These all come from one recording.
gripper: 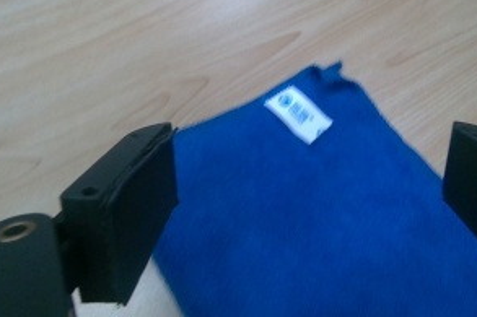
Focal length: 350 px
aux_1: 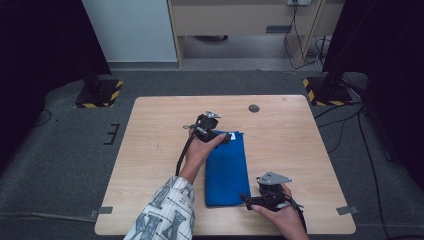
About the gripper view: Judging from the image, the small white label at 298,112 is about 3.4 centimeters long.
